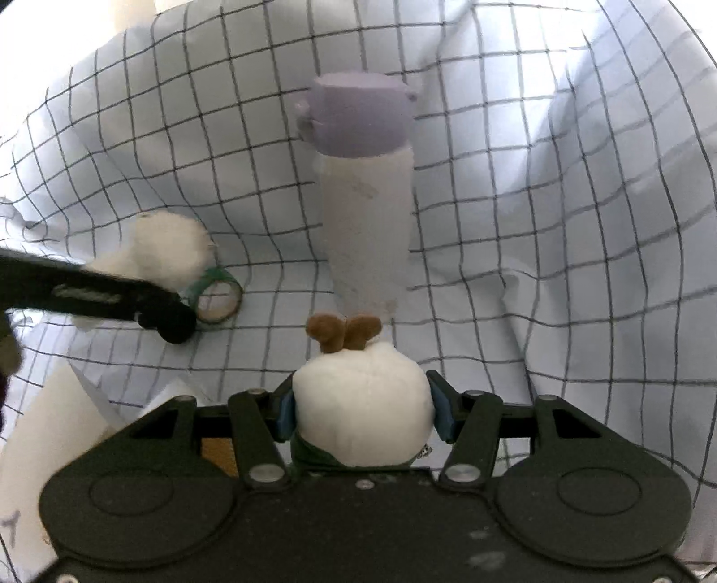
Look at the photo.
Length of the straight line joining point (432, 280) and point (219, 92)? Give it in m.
~0.227 m.
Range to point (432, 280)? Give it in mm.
~271 mm.
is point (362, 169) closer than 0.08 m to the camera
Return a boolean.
False
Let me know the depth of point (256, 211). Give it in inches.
~10.4 in.
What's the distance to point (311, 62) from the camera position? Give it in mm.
~194 mm.
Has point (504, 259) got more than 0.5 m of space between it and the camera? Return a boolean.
False
